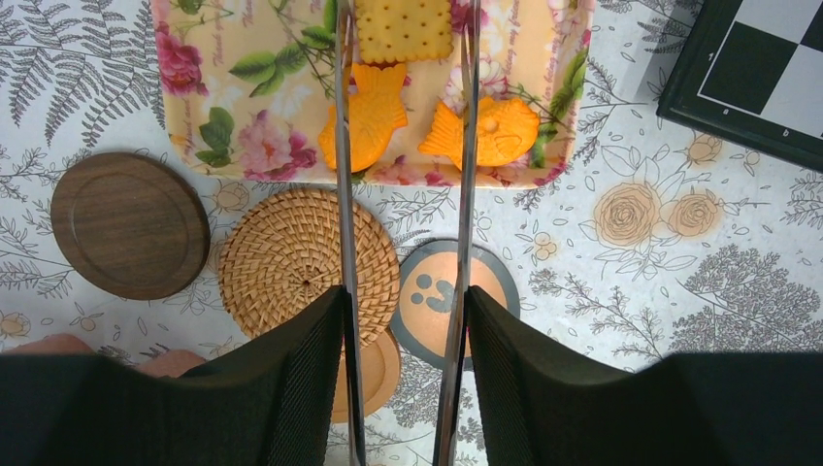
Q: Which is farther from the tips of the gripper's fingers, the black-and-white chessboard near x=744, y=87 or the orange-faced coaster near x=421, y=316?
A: The black-and-white chessboard.
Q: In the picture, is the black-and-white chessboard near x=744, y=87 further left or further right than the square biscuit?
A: Right.
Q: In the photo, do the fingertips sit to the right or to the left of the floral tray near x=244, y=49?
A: Right.
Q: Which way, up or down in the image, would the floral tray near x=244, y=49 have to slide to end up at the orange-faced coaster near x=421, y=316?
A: Down.
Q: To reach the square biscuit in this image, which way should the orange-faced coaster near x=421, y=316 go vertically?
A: Up.
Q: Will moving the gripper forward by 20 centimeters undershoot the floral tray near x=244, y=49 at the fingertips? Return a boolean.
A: False
